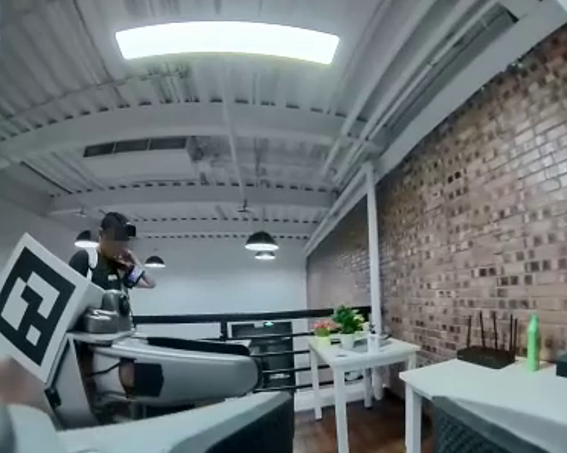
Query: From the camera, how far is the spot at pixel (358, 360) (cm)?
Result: 107 centimeters.
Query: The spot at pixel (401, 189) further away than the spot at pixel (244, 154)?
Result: No.
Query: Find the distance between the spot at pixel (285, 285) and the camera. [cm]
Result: 578 centimeters.
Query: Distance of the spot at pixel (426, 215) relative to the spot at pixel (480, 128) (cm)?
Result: 74 centimeters.
